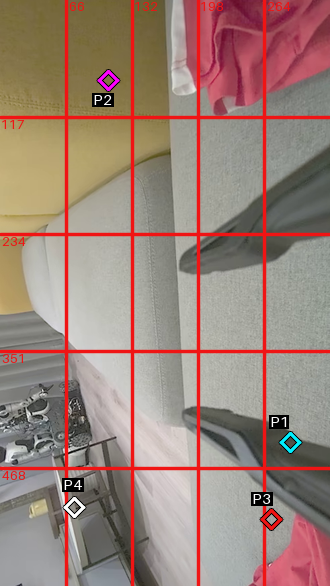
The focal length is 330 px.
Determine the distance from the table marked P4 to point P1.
2412 mm
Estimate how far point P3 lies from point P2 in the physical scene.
636 mm
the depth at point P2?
538 mm
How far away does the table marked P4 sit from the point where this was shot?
1968 mm
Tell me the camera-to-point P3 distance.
337 mm
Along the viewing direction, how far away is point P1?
75 mm
